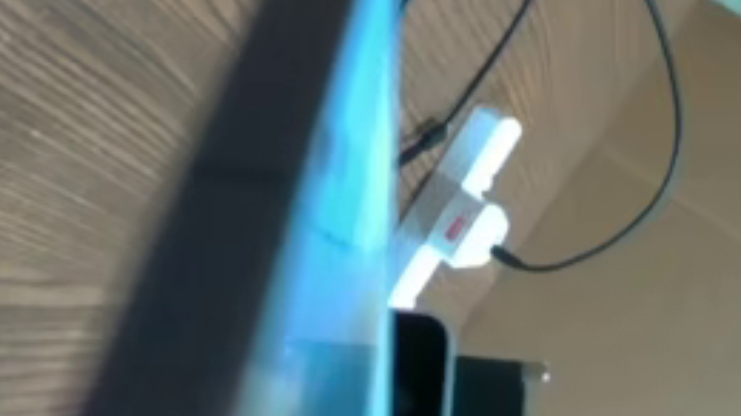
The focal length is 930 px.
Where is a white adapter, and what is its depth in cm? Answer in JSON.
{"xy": [448, 235], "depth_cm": 63.9}
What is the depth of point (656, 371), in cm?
99.0
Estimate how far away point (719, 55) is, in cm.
103.9
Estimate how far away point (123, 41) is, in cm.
31.7
